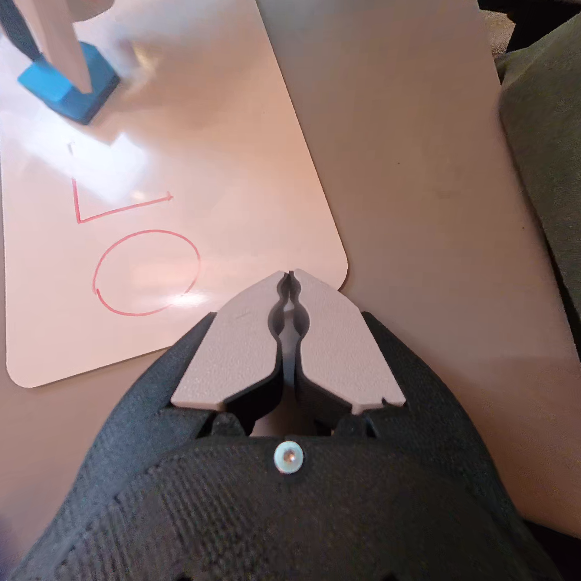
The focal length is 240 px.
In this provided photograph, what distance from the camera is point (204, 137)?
6.89 inches

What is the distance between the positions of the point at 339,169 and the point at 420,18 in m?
0.127

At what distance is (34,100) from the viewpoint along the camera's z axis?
20.3 cm

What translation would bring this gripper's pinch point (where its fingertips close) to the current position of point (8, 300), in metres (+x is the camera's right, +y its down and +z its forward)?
(-0.197, 0.016, 0.027)

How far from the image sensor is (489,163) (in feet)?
0.482

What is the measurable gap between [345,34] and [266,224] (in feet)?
0.507

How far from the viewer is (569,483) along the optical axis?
114 mm

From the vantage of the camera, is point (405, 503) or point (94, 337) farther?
point (94, 337)

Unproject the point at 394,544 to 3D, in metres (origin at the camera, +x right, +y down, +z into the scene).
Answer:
(0.017, 0.041, 0.040)

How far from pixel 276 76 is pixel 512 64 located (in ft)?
0.502

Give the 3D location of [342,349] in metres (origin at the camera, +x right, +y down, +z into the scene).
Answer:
(0.017, 0.019, 0.080)

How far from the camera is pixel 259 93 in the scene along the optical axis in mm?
176

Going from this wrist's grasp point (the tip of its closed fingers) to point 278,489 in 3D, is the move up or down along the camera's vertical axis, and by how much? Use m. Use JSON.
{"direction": "down", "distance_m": 0.046}

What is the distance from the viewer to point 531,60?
0.142 metres

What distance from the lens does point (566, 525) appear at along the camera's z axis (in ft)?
0.365

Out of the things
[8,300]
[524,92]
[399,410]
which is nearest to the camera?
[399,410]

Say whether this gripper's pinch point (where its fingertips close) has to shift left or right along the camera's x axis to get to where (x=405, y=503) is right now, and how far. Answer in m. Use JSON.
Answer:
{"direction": "right", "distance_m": 0.021}

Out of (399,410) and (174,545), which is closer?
(174,545)

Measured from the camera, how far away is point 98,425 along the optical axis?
0.483 feet

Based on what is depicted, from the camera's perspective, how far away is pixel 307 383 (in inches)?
2.74

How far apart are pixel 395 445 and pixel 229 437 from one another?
0.037 m

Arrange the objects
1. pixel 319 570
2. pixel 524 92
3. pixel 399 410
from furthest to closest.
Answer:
1. pixel 524 92
2. pixel 399 410
3. pixel 319 570

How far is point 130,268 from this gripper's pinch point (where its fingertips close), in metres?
0.109

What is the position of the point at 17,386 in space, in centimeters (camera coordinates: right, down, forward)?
(-17.8, 6.2, 15.8)

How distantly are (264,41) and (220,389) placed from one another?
0.244 meters

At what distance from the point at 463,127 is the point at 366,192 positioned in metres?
0.073

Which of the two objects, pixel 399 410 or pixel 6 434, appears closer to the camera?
pixel 399 410
